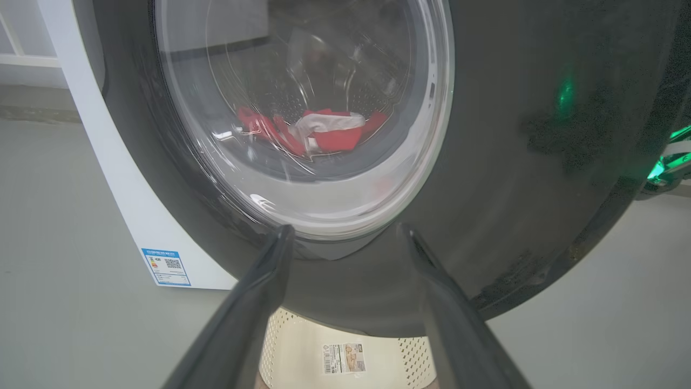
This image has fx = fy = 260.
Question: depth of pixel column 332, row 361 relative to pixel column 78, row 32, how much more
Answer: Around 24.7 cm

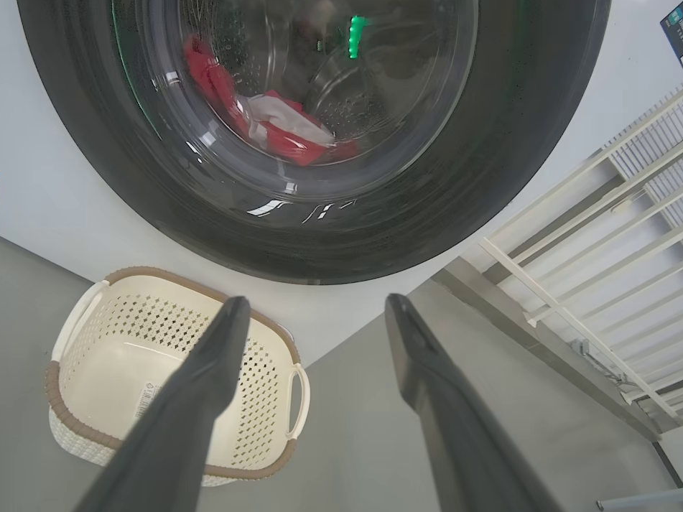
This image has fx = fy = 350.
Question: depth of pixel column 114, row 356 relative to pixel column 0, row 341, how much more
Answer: Around 8.4 cm

